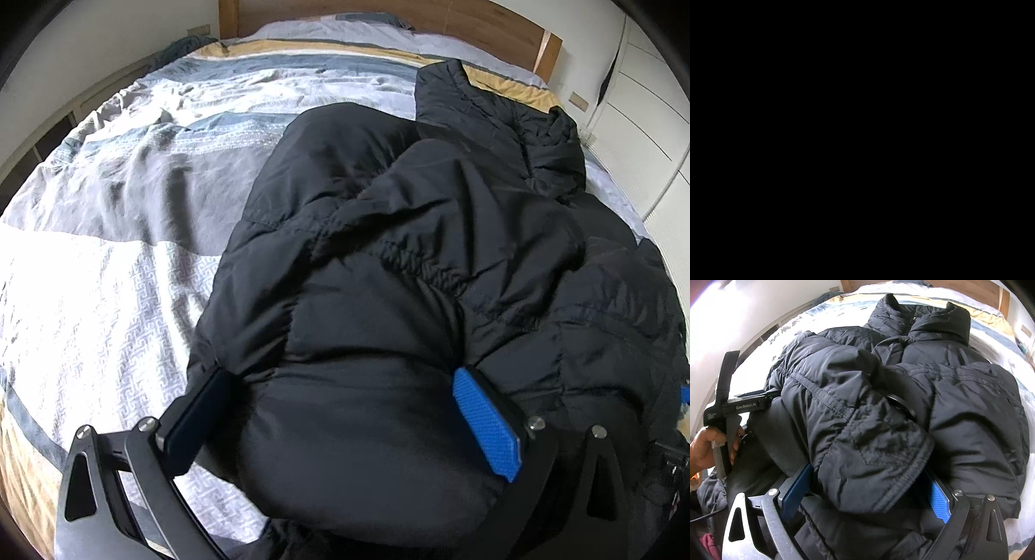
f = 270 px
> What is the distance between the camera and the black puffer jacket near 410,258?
0.100 meters.
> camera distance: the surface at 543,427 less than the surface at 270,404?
Yep.
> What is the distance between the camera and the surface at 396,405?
0.083 meters.
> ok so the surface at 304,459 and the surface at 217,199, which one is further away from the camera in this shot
The surface at 217,199.
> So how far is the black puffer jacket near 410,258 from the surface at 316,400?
0.064 meters.
